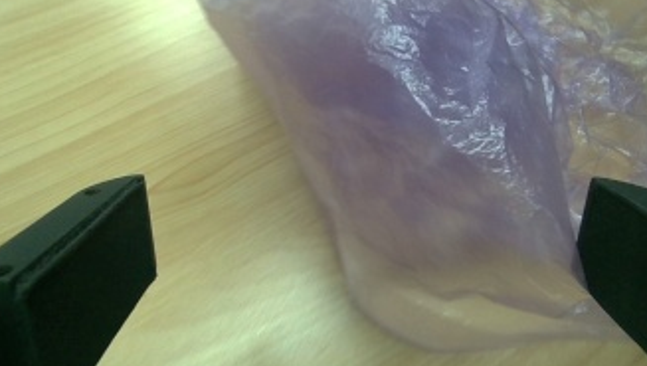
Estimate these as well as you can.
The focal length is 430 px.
larger camera distance the surface at 384,145 or the surface at 313,20	The surface at 313,20.
larger camera distance the surface at 507,133 or the surface at 295,337	The surface at 507,133.
larger camera distance the surface at 406,155 or the surface at 392,279	The surface at 406,155.
the surface at 491,293 z-depth	176 mm.
